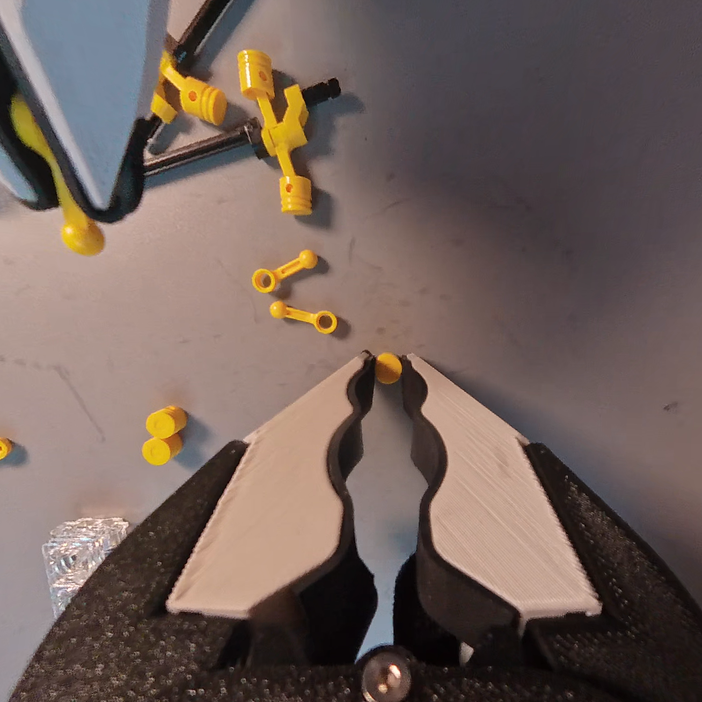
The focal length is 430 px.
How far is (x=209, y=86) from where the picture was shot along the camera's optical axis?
0.146 metres

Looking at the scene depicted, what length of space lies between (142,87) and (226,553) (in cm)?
6.9

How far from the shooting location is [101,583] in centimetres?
6.7

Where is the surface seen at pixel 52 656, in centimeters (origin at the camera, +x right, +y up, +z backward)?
(-3.9, -4.2, -5.7)

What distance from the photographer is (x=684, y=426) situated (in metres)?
0.145

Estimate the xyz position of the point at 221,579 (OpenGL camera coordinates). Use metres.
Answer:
(-0.020, -0.036, -0.066)

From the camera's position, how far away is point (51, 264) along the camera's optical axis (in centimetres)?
16.3

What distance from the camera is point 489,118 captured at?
0.476 ft

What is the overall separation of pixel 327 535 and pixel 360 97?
134mm

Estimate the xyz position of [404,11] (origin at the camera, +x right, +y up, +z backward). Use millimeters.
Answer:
(18, 101, -146)

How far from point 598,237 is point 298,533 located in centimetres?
13.6

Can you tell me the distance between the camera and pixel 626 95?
0.140 m

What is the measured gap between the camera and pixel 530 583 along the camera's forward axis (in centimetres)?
6.0

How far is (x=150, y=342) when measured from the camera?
0.163 meters

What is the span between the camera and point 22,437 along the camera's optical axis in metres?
0.170
